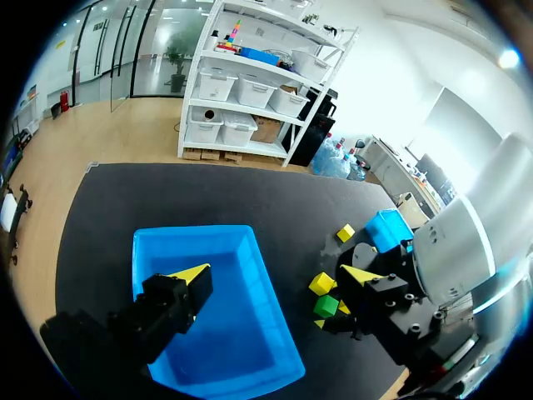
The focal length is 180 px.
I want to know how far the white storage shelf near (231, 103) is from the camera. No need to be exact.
Estimated at 120 cm.

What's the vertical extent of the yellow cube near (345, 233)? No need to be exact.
Its top is 3 cm up.

